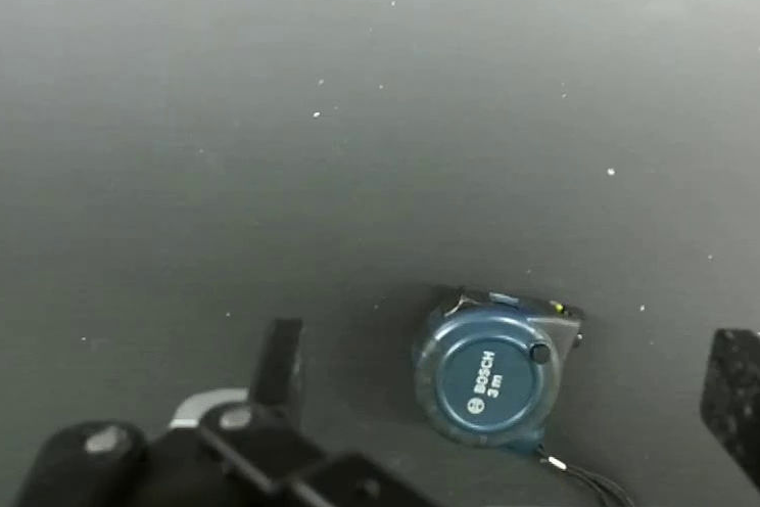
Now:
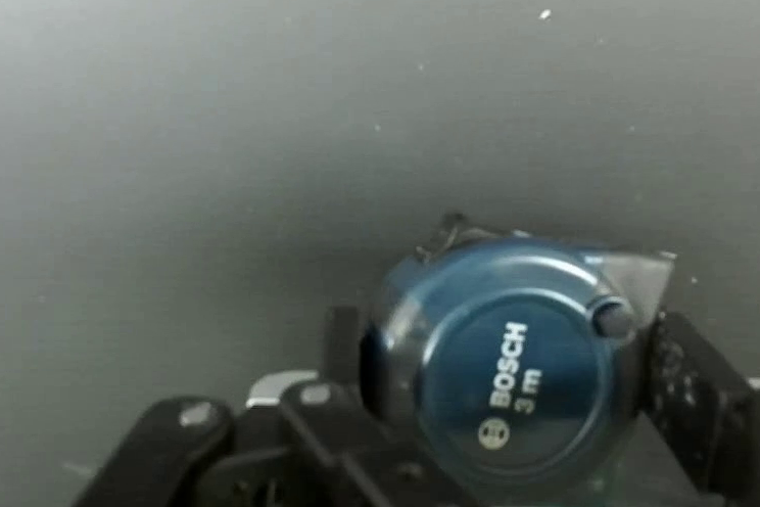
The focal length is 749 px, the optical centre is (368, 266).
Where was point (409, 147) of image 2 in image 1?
[218, 168]
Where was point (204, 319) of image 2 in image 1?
[61, 240]
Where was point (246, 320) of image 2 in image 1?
[88, 249]
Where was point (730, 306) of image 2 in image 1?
[400, 331]
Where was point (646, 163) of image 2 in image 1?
[362, 222]
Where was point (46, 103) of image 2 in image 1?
[0, 72]
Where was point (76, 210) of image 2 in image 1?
out of view
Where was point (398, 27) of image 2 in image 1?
[228, 93]
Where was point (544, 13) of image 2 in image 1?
[317, 112]
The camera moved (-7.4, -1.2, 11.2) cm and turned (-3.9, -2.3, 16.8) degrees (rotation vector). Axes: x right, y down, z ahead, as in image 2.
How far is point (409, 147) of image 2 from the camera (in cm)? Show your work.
In image 1: (218, 168)
Lens distortion: small
Corrected for the turn = (218, 168) rotated by (3.9, 2.3, -16.8) degrees = (218, 161)
Parallax in x = 218 - 409 = -191 px
Pixels from centre = 218 - 368 = -150 px
Depth = (focal length * move right - pixels from centre * move ahead) / parallax = (749 * (-7.4) - (-150) * 11.2) / (-191) = (-5542.6 - (-1680)) / (-191) = -3862.6 / (-191) = 20.2 cm
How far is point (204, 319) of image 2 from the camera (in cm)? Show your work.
In image 1: (61, 240)
Lens distortion: small
Corrected for the turn = (61, 240) rotated by (3.9, 2.3, -16.8) degrees = (93, 275)
Parallax in x = 93 - 204 = -111 px
Pixels from centre = 93 - 368 = -275 px
Depth = (focal length * move right - pixels from centre * move ahead) / parallax = (749 * (-7.4) - (-275) * 11.2) / (-111) = (-5542.6 - (-3080)) / (-111) = -2462.6 / (-111) = 22.2 cm
